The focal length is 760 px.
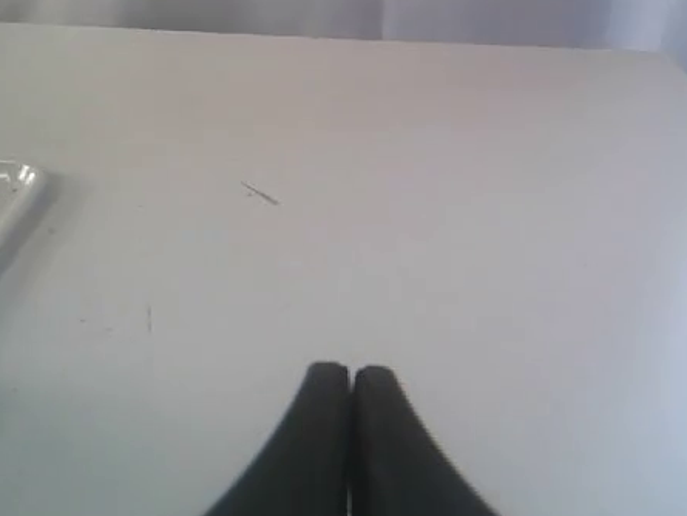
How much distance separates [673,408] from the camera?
35.2cm

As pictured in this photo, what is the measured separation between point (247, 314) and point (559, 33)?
479mm

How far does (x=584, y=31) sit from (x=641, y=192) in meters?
0.290

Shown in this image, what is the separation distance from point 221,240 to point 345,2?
0.367 metres

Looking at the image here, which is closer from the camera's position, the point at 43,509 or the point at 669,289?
the point at 43,509

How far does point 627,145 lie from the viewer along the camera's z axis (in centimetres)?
54.4

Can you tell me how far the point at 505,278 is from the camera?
0.427 meters

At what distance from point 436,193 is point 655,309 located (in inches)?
6.14

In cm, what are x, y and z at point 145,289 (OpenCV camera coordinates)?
(-11.0, 1.7, 42.6)

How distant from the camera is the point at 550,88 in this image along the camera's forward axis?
0.620 m

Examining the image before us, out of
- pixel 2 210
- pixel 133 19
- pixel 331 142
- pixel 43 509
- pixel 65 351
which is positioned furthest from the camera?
pixel 133 19

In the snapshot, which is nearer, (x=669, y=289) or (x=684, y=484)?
(x=684, y=484)

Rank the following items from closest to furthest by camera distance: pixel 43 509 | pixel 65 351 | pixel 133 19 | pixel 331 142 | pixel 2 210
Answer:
pixel 43 509
pixel 65 351
pixel 2 210
pixel 331 142
pixel 133 19

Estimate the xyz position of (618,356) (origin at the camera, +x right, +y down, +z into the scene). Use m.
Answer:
(0.135, 0.048, 0.378)

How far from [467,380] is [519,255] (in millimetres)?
106

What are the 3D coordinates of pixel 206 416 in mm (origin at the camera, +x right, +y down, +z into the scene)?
(-62, 72, 353)

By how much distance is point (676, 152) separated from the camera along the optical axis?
0.535 metres

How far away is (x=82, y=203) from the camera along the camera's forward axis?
1.629ft

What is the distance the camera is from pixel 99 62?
68.0 centimetres

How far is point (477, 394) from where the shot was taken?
36.0cm

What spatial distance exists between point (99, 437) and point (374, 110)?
344 millimetres

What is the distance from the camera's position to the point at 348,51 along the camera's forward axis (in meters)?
0.692
